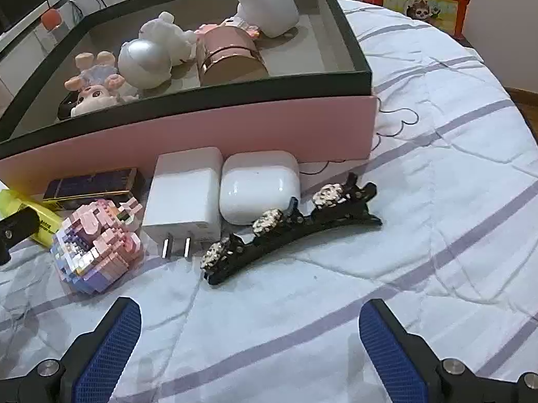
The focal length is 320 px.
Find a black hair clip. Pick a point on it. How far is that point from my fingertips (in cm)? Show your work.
Where the fingertips would meet: pixel (251, 307), depth: about 12.9 cm
Black hair clip: pixel (338, 203), depth: about 14.4 cm
Ahead = object depth - fingertip depth = 14.4 - 12.9 = 1.5 cm
Right of the fingertips: about 4.1 cm
Down from the fingertips: about -4.4 cm
Distance = sqrt(ahead^2 + right^2 + down^2) = sqrt(1.5^2 + 4.1^2 + (-4.4)^2) = 6.2 cm
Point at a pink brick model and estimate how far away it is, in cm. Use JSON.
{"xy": [97, 243], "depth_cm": 15.8}
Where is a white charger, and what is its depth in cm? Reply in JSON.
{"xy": [183, 197], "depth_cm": 16.5}
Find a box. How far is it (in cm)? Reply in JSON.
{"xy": [442, 10], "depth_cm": 68.8}
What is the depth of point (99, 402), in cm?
7.3
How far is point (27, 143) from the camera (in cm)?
17.8
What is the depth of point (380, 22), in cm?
25.8
